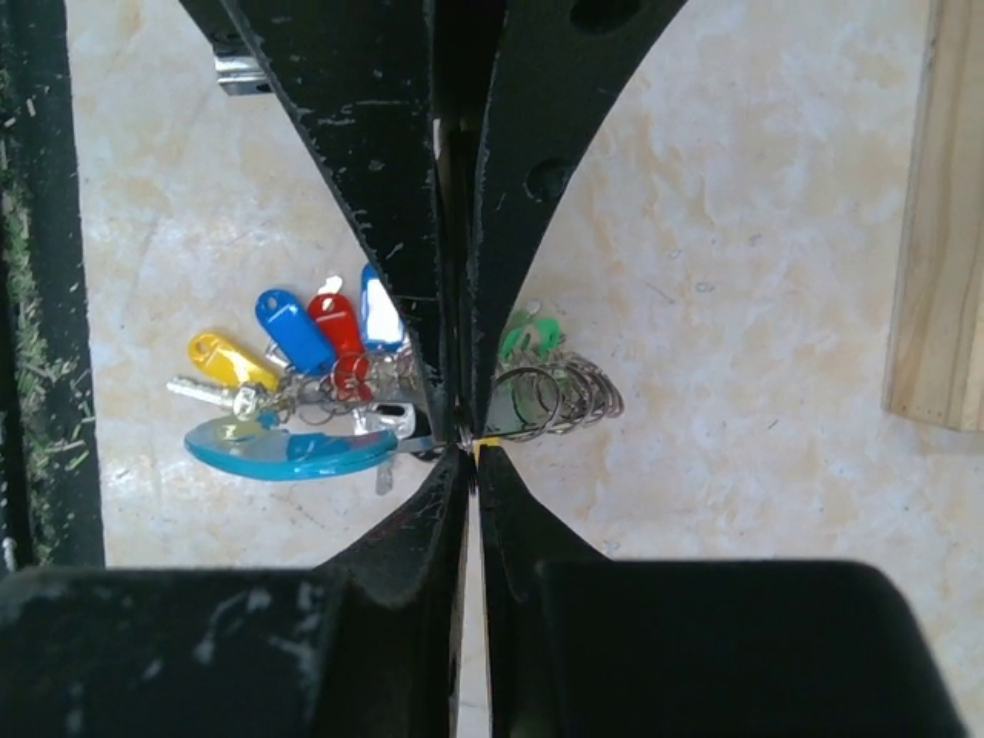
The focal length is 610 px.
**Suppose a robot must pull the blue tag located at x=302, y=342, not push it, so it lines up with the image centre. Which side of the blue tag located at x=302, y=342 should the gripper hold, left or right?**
right

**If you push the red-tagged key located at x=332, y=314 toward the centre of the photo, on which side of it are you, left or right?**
left

